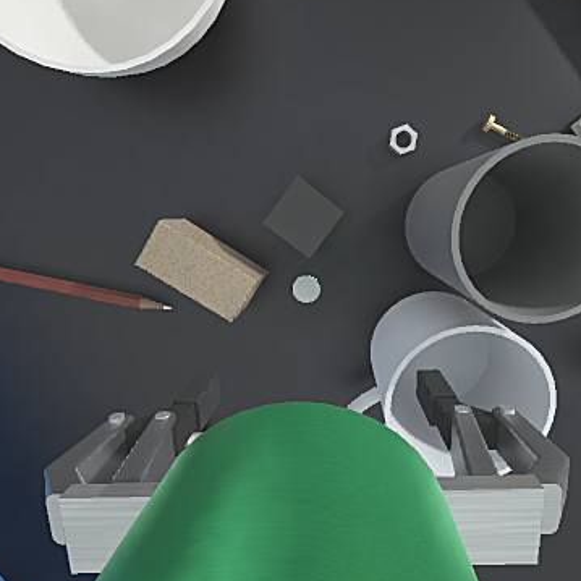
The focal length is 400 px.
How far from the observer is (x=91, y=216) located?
0.295 metres

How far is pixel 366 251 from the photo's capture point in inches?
10.89

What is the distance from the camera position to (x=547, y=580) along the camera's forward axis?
0.310 meters

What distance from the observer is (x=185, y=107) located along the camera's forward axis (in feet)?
0.898

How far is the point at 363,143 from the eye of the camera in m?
0.264

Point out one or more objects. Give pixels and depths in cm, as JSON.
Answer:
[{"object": "mug", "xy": [462, 361], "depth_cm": 27.9}, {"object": "bolt", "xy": [497, 128], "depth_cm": 24.6}, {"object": "nut", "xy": [408, 133], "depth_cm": 25.4}, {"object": "box", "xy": [201, 267], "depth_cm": 24.9}, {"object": "coin", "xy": [306, 288], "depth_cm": 28.5}, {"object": "cube", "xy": [303, 217], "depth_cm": 24.3}]

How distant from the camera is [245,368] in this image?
304 mm
